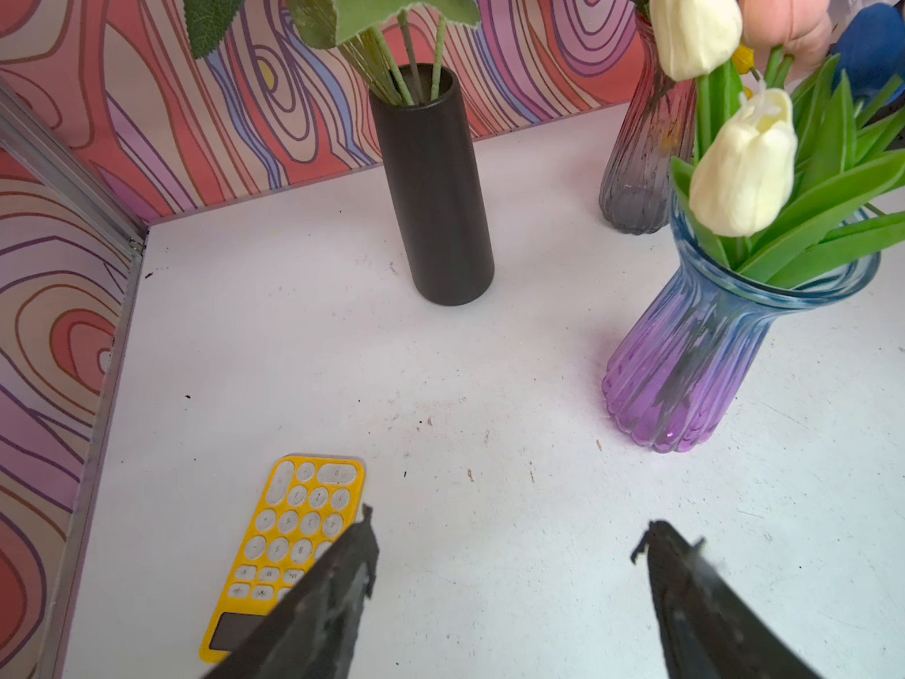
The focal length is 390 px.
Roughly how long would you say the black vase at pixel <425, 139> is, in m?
I'd put the black vase at pixel <425, 139> at 0.198 meters.
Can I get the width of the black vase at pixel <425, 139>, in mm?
Looks like 80 millimeters.
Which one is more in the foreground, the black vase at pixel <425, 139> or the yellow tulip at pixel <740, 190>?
The yellow tulip, I think.
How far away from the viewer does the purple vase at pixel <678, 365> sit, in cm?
26.7 centimeters or so.
